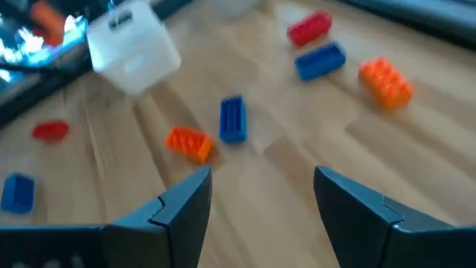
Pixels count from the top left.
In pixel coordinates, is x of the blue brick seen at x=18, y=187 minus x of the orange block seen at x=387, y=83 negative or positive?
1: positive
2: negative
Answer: 2
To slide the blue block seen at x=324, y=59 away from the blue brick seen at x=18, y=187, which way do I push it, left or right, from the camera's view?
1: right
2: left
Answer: 1
